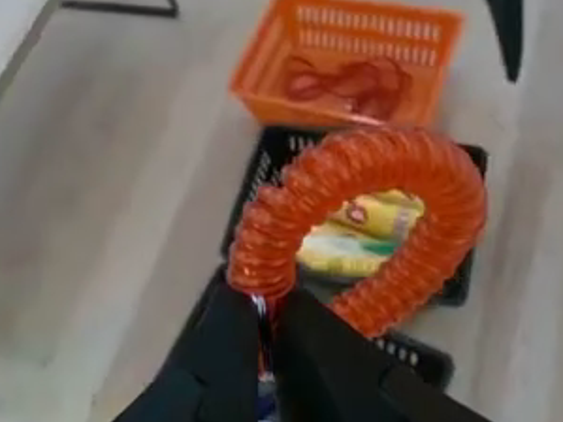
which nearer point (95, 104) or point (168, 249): Point (168, 249).
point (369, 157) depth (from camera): 97 millimetres.
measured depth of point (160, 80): 561 millimetres.
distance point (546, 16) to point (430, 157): 488 millimetres.
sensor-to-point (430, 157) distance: 102 millimetres.
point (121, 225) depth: 493 millimetres.
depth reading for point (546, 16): 525 millimetres.
